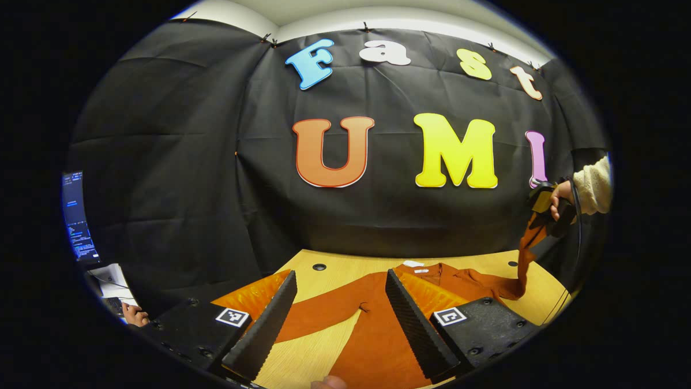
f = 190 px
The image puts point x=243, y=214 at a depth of 0.73 meters.
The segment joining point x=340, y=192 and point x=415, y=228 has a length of 0.32 meters.
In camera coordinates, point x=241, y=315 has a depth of 0.06 meters.
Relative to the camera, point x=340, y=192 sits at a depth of 0.68 meters.
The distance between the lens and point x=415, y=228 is 0.65 meters.
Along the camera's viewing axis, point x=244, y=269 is 0.71 meters out.
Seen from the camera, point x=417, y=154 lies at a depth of 0.60 meters.
